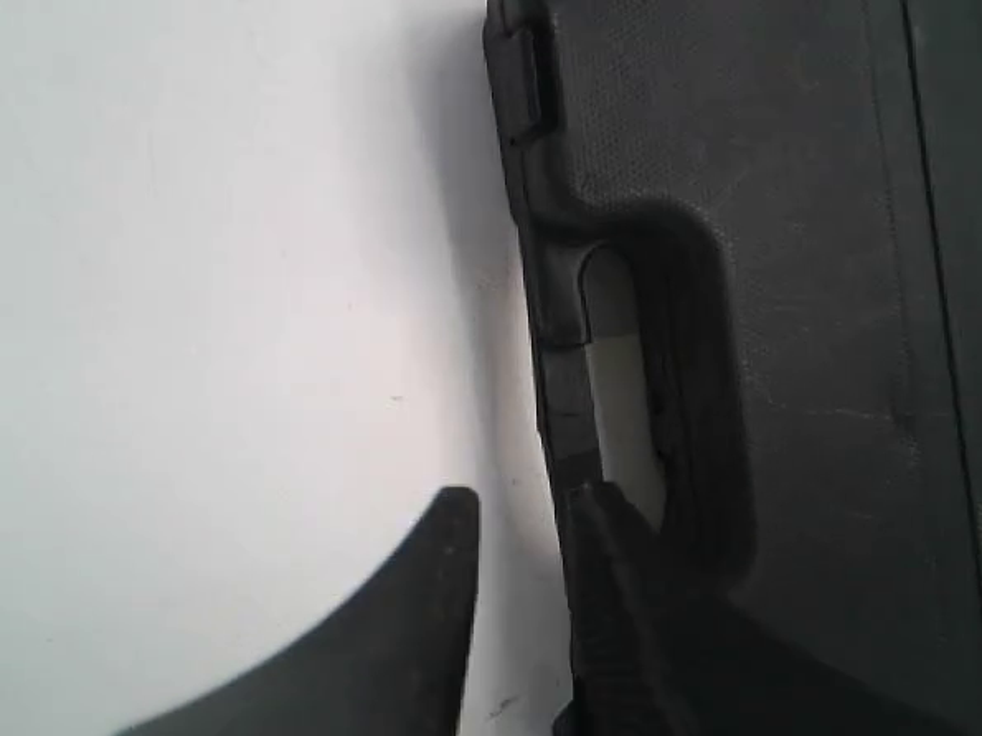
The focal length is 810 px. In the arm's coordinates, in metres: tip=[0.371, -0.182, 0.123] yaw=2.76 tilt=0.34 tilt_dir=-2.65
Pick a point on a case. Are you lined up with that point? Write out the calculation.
Case: at (826, 330)
Spot straight below the gripper: (431, 413)
Gap right in the image ≈ 0.104 m
Gap up in the image ≈ 0.028 m
Image right, in the arm's axes = (cos(yaw), sin(yaw)) = (cos(2.76), sin(2.76)) = (-0.928, 0.372)
Image up, in the arm's axes = (-sin(yaw), cos(yaw)) = (-0.372, -0.928)
Move = gap right * image right + gap up * image up = 0.104 * (-0.928, 0.372) + 0.028 * (-0.372, -0.928) = (-0.107, 0.013) m
Goal = tip + move = (0.371, -0.182) + (-0.107, 0.013) = (0.264, -0.169) m
Distance to move = sqrt((-0.107)^2 + 0.013^2) = 0.108 m
Lined up (within 0.02 m)? 0.108 >= 0.02, so no
